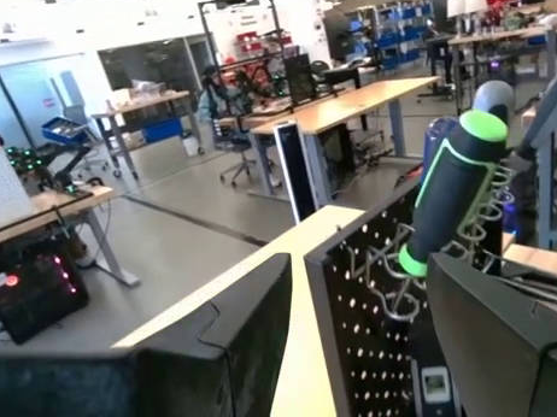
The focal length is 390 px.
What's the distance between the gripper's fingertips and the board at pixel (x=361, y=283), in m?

0.180 m

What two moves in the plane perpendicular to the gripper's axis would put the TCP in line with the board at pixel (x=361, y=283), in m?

0.013 m right, 0.097 m down

